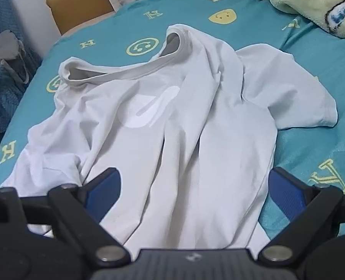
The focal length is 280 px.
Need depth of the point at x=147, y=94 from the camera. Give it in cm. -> Looks like 41.1 cm.
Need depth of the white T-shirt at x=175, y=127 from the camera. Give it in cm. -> Looks like 33.7 cm.
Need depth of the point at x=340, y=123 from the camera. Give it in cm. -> Looks like 31.1 cm.
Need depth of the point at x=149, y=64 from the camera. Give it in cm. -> Looks like 45.1 cm.
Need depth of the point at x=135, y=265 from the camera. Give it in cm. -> Looks like 5.7 cm.
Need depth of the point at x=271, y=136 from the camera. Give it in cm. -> Looks like 28.6 cm.
